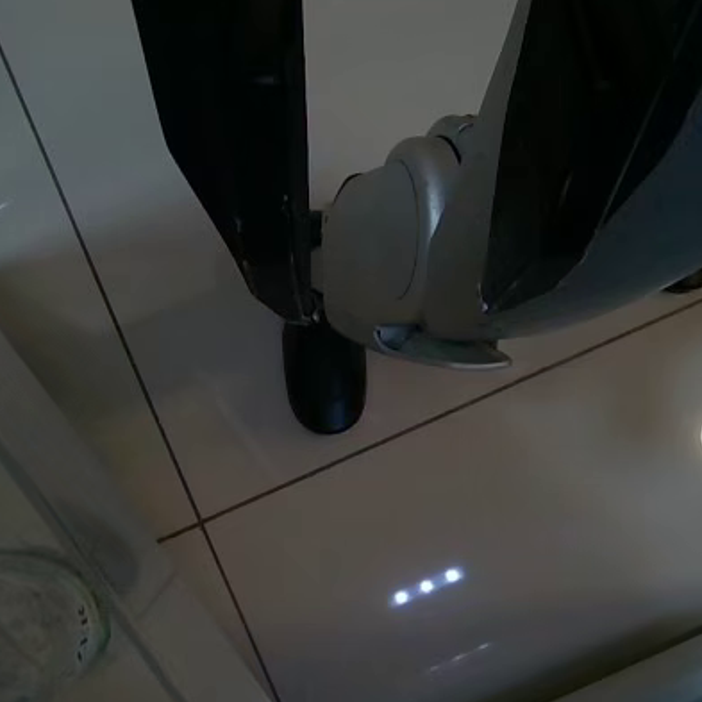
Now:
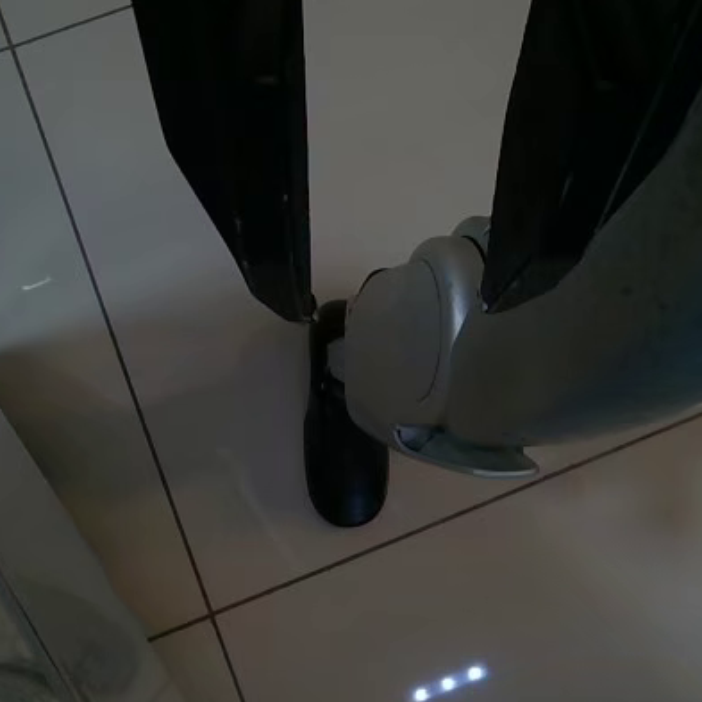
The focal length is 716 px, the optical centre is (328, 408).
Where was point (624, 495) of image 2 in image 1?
[592, 398]
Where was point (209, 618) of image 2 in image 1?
[199, 526]
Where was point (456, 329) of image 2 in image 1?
[432, 227]
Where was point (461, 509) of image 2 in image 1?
[437, 416]
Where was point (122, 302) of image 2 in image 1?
[94, 220]
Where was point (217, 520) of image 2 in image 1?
[200, 434]
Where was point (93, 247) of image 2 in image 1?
[61, 163]
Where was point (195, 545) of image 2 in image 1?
[181, 459]
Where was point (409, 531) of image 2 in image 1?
[388, 438]
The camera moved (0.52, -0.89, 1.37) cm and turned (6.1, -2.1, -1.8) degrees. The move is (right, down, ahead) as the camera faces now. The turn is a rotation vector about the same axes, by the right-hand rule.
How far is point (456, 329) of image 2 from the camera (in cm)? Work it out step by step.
In image 1: (432, 227)
Lens distortion: small
Corrected for the turn = (432, 227) rotated by (-6.1, 2.1, 1.8) degrees = (461, 309)
Shift in y = 309 − 329 = -20 px
Pixels from centre = 309 − 408 = -99 px
Depth = (focal length × move down − pixels from centre × move ahead) ÷ shift = (716 × (-0.89) − (-99) × 1.37) ÷ (-20) = (-637.24 − (-135.63)) ÷ (-20) = -501.61 ÷ (-20) = 25.1 cm
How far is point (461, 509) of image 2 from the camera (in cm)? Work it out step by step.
In image 1: (437, 416)
Lens distortion: small
Corrected for the turn = (437, 416) rotated by (-6.1, 2.1, 1.8) degrees = (463, 497)
Shift in y = 497 − 509 = -12 px
Pixels from centre = 497 − 408 = 89 px
Depth = (focal length × move down − pixels from centre × move ahead) ÷ shift = (716 × (-0.89) − 89 × 1.37) ÷ (-12) = (-637.24 − 121.93) ÷ (-12) = -759.17 ÷ (-12) = 63.3 cm
